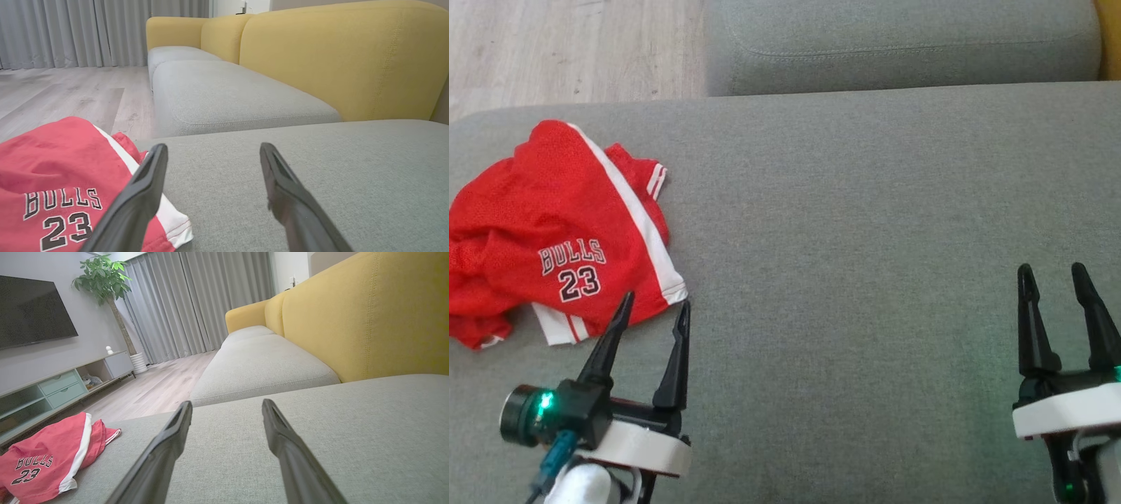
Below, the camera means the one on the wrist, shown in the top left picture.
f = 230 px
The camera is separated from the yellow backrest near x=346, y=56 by 0.80 m.
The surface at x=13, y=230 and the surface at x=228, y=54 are 1.81 m apart.
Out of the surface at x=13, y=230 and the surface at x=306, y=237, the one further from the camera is the surface at x=13, y=230.
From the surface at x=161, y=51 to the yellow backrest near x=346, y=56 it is 1.70 m.
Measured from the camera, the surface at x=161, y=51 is 2.12 m away.
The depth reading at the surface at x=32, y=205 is 0.17 m.
